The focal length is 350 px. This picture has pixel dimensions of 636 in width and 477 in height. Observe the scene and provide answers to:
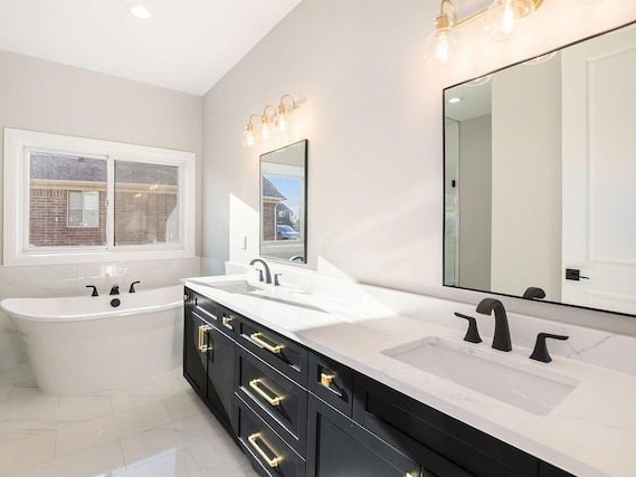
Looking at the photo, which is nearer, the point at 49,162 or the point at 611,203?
the point at 611,203

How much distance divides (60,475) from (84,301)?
1.78 metres

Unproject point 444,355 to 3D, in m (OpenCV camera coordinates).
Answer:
(0.46, 0.43, 1.31)

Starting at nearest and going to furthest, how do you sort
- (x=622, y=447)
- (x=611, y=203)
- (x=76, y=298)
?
1. (x=622, y=447)
2. (x=611, y=203)
3. (x=76, y=298)

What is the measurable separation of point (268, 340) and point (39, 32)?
122 inches

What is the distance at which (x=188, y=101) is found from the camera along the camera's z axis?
3923mm

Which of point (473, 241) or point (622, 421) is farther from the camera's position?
point (473, 241)

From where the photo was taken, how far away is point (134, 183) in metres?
3.74

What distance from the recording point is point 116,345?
2709 millimetres

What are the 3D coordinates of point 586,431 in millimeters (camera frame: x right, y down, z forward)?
(543, 392, 728)

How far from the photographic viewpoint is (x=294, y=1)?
237 cm

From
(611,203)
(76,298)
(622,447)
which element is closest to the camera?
(622,447)

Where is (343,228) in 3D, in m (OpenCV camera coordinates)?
(0.15, -0.06, 2.05)

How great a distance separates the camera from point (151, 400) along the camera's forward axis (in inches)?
99.5

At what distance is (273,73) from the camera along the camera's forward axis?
106 inches

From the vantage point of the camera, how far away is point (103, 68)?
3299mm

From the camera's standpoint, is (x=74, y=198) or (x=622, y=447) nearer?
(x=622, y=447)

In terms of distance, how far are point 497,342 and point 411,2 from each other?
151cm

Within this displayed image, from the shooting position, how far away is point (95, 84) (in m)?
3.36

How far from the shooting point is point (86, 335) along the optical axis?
2579mm

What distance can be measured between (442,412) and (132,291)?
11.1 feet

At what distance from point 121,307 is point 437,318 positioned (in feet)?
10.0

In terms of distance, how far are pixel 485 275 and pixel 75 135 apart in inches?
146
